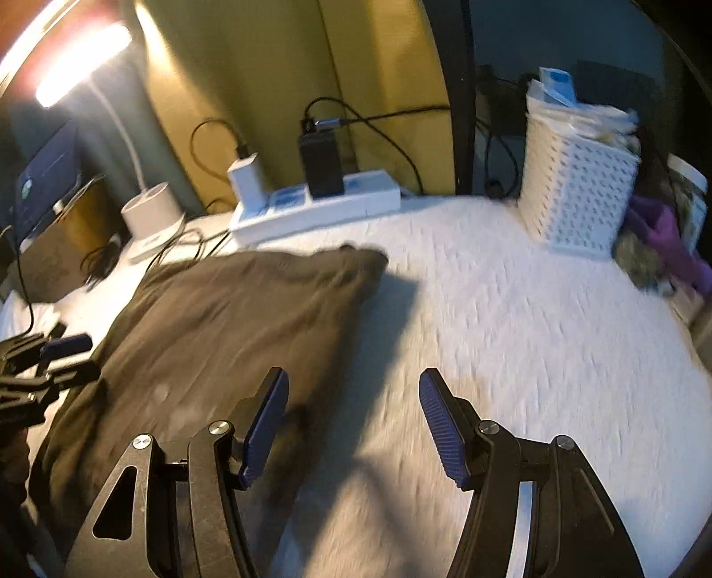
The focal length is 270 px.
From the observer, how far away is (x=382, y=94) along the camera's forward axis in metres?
0.21

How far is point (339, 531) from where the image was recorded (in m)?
0.10

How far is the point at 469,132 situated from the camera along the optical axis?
222mm

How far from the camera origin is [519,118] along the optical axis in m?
0.19

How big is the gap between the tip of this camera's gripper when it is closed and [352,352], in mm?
39

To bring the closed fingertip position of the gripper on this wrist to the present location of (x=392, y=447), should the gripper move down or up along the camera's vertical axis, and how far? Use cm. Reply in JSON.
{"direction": "down", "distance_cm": 3.6}

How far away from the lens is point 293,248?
10.16 inches

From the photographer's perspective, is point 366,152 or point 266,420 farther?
point 366,152

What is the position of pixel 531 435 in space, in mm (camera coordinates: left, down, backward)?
(-95, 69, -110)

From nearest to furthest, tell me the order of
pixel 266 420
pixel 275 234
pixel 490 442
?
pixel 490 442
pixel 266 420
pixel 275 234

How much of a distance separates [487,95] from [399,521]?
0.33 metres

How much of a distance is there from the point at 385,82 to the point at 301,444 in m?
0.30

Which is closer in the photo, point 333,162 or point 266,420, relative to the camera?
point 266,420

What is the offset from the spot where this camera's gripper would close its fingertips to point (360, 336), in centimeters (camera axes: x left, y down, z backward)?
(-0.4, -1.6, -4.6)

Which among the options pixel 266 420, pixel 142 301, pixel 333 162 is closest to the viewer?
pixel 266 420

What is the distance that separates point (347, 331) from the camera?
0.15 metres

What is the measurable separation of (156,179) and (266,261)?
284mm

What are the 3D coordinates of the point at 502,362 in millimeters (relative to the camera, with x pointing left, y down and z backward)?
(-90, 34, -144)

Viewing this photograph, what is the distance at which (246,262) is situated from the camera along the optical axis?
218 millimetres

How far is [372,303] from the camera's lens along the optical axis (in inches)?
7.64

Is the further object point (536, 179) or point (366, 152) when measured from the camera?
point (366, 152)

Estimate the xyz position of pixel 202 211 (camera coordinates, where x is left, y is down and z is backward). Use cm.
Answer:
(23.3, -14.5, -36.4)

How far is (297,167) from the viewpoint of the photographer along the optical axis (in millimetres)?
291

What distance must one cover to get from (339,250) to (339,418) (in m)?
0.12

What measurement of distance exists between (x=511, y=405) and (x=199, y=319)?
214 mm

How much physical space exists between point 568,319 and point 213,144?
390mm

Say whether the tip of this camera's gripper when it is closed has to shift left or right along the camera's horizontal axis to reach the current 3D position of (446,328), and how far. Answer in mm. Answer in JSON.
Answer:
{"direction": "right", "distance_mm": 59}
